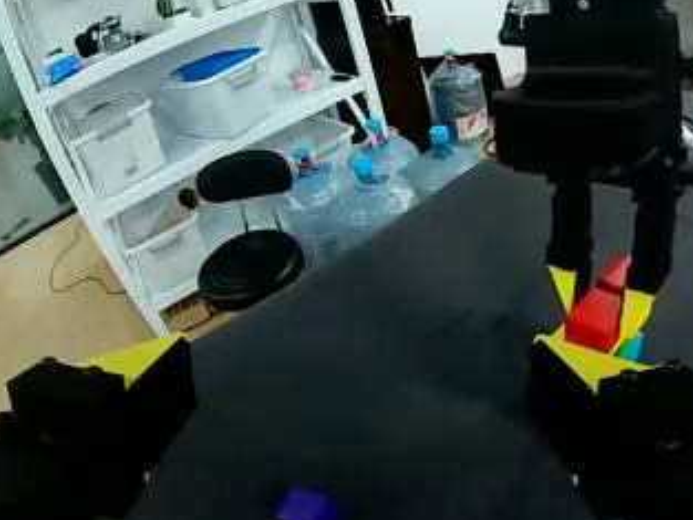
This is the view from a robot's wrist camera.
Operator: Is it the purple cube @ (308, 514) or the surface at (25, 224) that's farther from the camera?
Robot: surface at (25, 224)
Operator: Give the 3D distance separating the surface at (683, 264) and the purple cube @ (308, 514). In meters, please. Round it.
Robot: 0.41
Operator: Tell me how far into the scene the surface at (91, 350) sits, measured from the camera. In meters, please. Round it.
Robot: 1.70
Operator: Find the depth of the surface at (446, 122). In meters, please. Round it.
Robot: 2.10
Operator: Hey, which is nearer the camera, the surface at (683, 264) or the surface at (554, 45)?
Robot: surface at (554, 45)
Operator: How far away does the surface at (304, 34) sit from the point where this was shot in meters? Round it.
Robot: 1.87
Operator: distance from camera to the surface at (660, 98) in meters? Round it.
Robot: 0.15
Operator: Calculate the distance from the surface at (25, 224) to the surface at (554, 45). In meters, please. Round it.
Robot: 3.40
